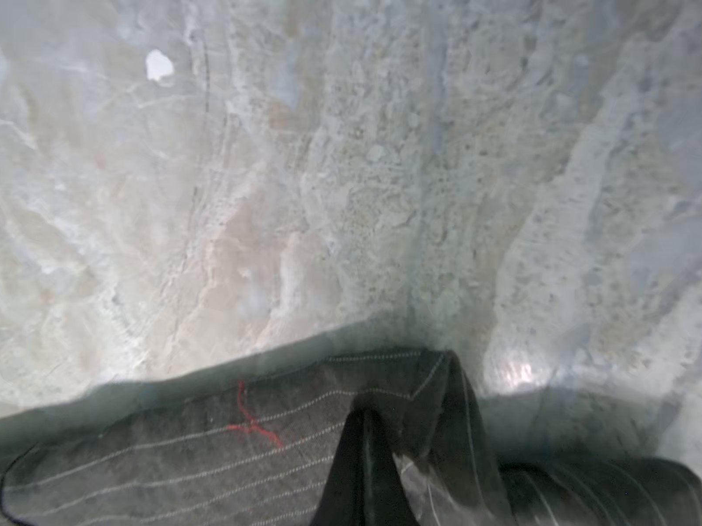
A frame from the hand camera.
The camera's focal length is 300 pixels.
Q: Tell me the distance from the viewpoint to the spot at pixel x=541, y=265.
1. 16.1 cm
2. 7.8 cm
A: 2.
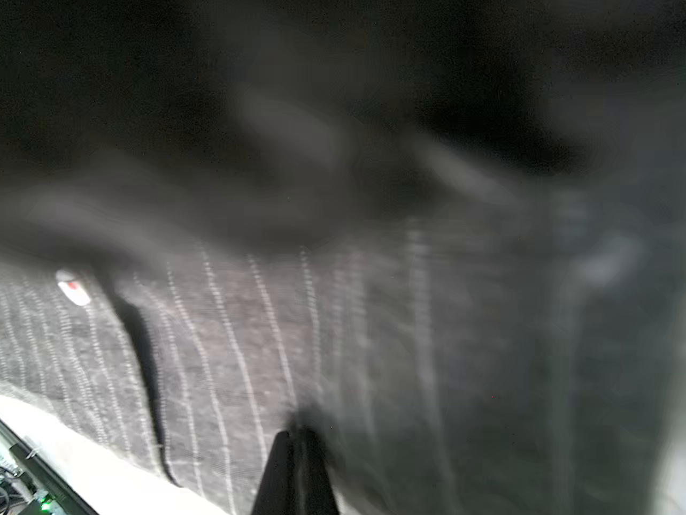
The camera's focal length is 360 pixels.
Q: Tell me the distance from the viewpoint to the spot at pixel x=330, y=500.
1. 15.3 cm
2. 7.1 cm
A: 2.
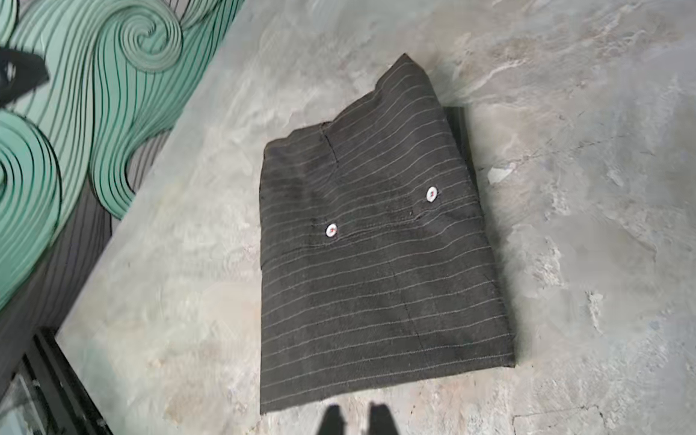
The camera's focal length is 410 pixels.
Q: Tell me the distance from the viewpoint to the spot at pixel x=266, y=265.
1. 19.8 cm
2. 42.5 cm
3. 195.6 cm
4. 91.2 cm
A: 2.
